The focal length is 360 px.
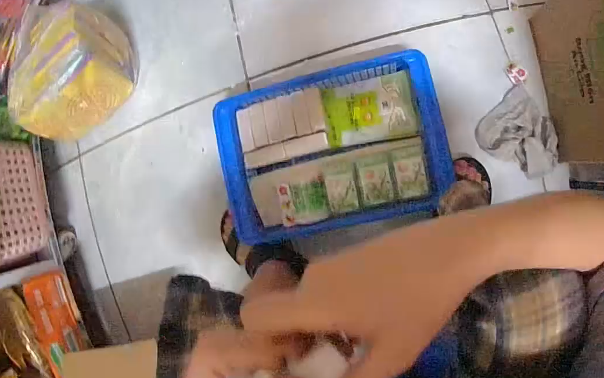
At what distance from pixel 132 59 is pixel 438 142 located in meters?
0.676

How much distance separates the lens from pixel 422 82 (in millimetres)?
521

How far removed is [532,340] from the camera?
181mm

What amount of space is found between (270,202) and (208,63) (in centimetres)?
32.4

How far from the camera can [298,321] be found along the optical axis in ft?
0.490

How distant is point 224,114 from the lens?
61.0cm

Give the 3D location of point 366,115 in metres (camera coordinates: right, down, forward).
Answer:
(0.106, -0.123, 0.583)

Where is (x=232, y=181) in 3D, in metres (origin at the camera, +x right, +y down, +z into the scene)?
(-0.124, -0.013, 0.626)

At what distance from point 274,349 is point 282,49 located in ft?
2.027

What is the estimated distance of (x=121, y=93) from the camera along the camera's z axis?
0.714m

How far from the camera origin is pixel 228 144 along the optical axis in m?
0.616

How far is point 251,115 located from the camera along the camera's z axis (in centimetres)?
62.3

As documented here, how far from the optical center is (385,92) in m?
0.570

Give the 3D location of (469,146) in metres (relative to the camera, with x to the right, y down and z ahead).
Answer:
(0.296, -0.076, 0.581)

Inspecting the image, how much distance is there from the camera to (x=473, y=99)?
581 mm
